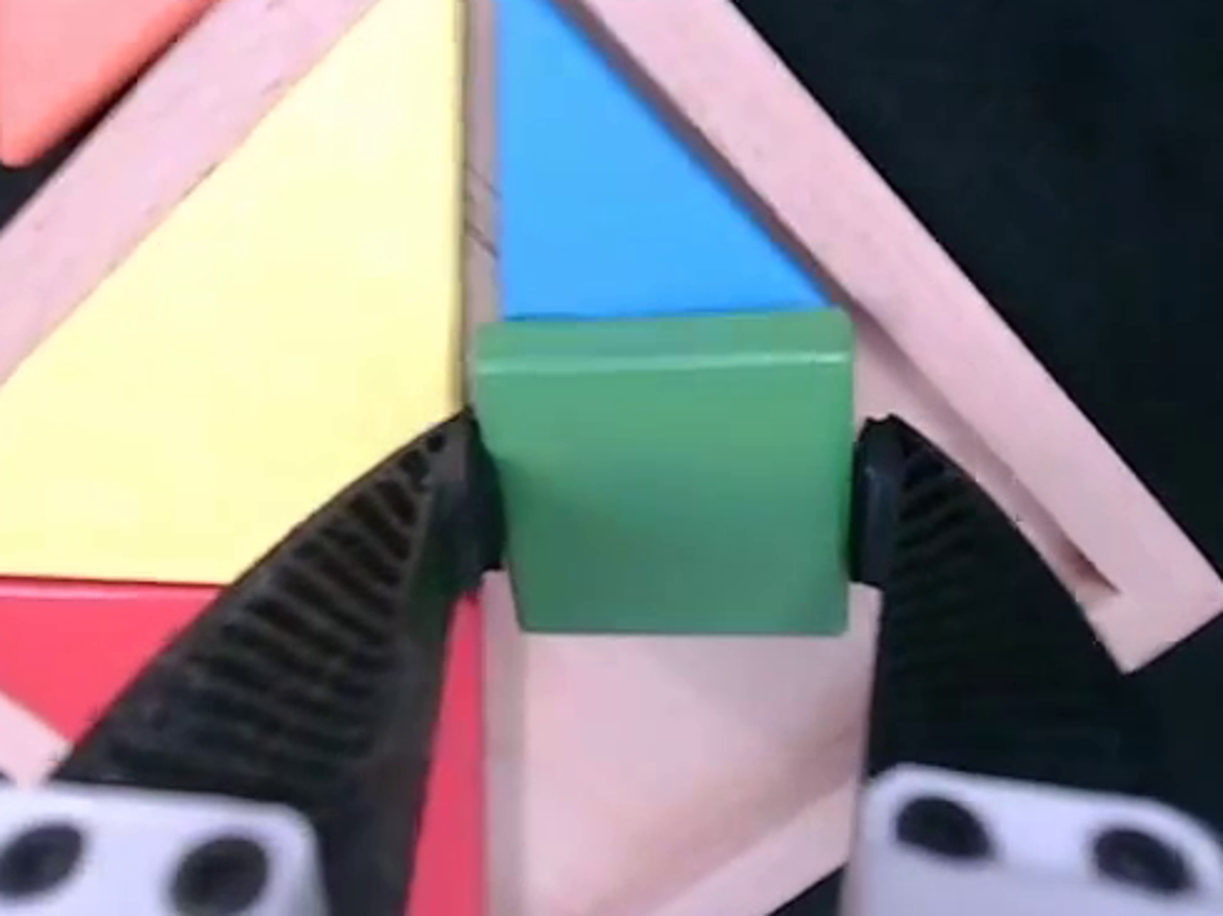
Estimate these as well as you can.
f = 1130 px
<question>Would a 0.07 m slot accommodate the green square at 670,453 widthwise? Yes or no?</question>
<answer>yes</answer>
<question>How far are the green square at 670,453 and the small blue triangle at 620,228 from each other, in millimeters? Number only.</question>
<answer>23</answer>
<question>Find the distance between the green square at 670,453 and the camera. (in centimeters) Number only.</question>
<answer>11.4</answer>
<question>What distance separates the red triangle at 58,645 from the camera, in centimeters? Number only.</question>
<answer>13.1</answer>
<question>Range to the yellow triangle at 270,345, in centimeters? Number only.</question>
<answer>11.9</answer>
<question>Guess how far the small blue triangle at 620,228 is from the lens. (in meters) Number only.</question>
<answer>0.114</answer>
